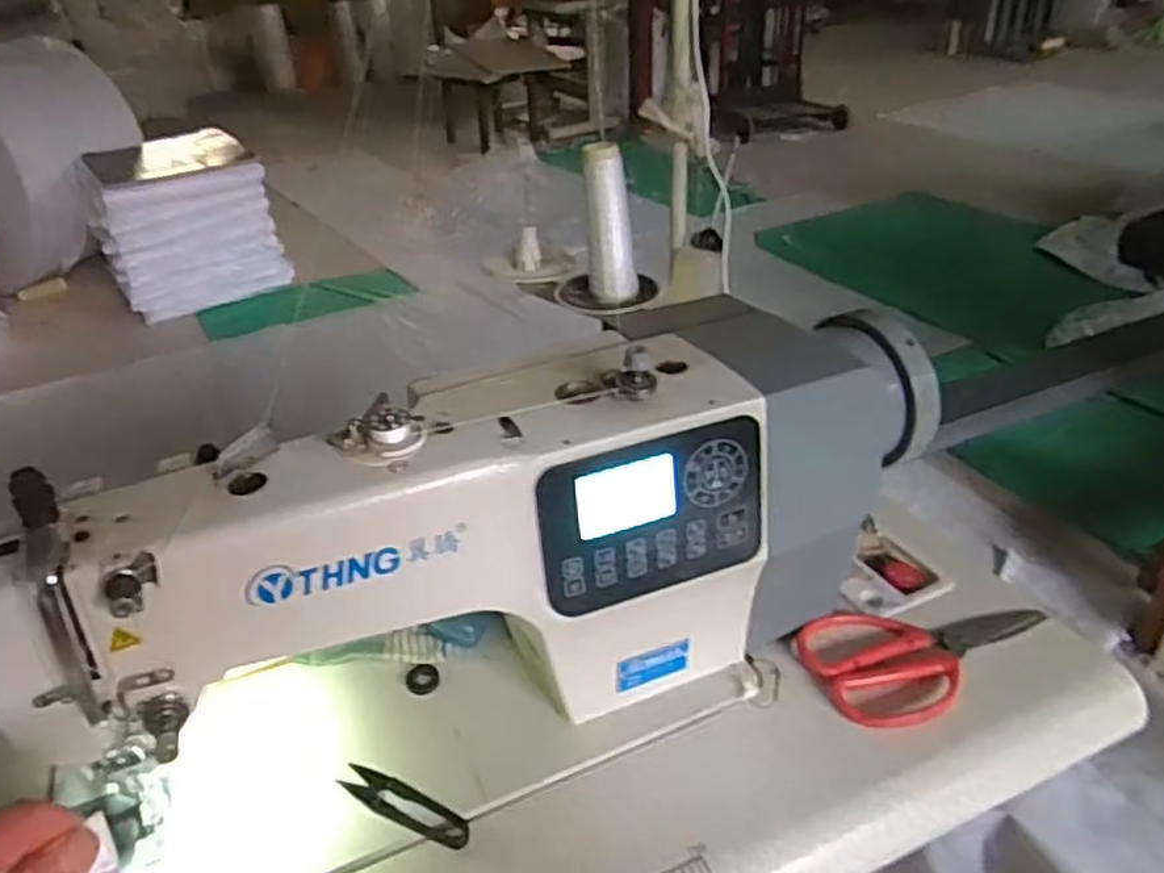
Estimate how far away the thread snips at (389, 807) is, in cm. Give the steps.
Edge pixels: (339, 779), (468, 844)
Actual span parallel to the image plane ≈ 9.1 cm
Apparent span = √((468 − 339)² + (844 − 779)²) = 144 px
Focal length ≈ 840 px
Depth = focal length × actual span / apparent span = 840 × 9.1 / 144 = 53.1 cm
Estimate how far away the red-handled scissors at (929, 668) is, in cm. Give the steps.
Edge pixels: (799, 629), (1041, 624)
Actual span parallel to the image plane ≈ 17.4 cm
Apparent span = √((1041 − 799)² + (629 − 624)²) = 242 px
Depth = focal length × actual span / apparent span = 840 × 17.4 / 242 = 60.4 cm
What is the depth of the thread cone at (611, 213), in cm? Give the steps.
Edge pixels: (604, 141), (615, 306)
Actual span parallel to the image plane ≈ 18.3 cm
Apparent span = √((615 − 604)² + (306 − 141)²) = 165 px
Depth = focal length × actual span / apparent span = 840 × 18.3 / 165 = 93.2 cm
